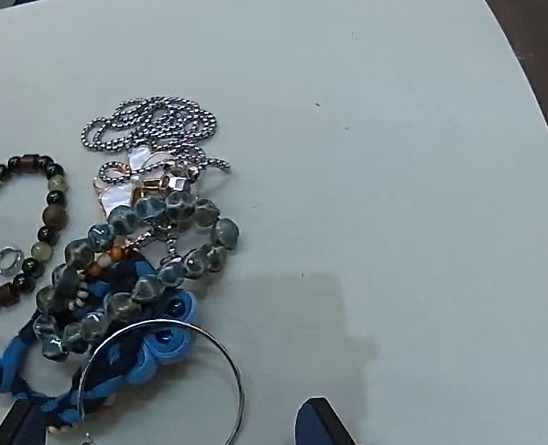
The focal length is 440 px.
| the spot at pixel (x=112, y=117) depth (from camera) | 0.185 m |
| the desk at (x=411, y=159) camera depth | 0.174 m |
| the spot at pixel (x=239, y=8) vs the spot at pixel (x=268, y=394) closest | The spot at pixel (x=268, y=394) |
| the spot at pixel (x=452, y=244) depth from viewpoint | 0.156 m |
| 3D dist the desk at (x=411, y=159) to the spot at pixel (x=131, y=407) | 0.141 m |
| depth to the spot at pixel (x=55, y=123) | 0.185 m |
